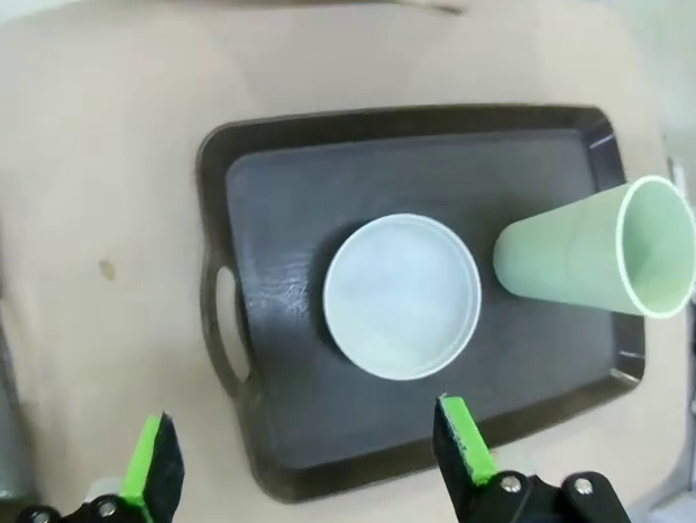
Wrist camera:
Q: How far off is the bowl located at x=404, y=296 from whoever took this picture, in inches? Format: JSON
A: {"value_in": 13.2}
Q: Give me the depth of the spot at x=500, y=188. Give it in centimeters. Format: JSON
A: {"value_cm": 40.1}
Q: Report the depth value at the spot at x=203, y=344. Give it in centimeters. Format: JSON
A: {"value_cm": 34.1}
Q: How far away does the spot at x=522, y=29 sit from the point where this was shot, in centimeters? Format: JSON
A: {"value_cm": 42.3}
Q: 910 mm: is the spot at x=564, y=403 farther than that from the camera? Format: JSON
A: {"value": false}
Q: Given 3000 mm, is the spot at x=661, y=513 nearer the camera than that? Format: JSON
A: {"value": true}
